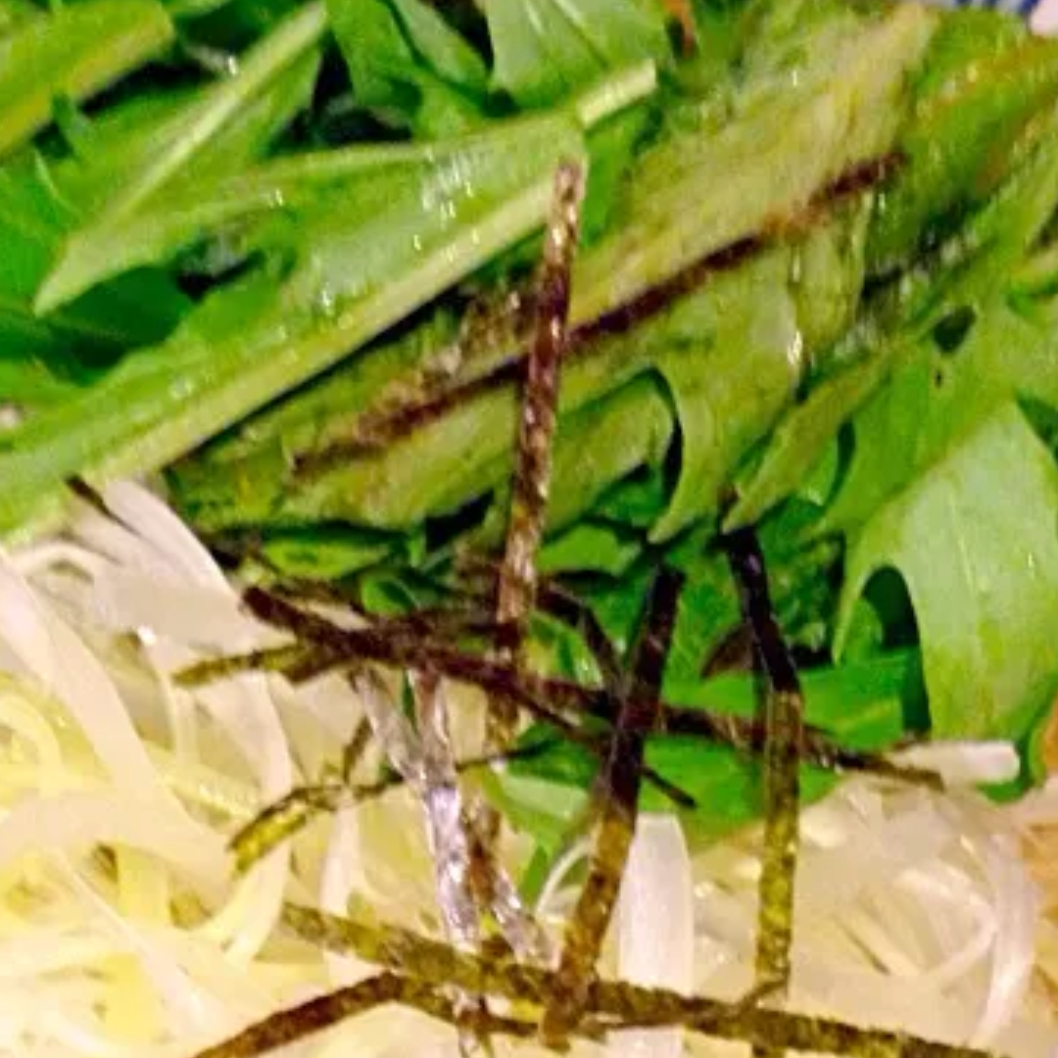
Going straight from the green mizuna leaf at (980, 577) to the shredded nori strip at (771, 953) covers 35 mm.
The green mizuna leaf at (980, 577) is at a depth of 217 mm.
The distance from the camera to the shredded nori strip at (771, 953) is 217 mm.
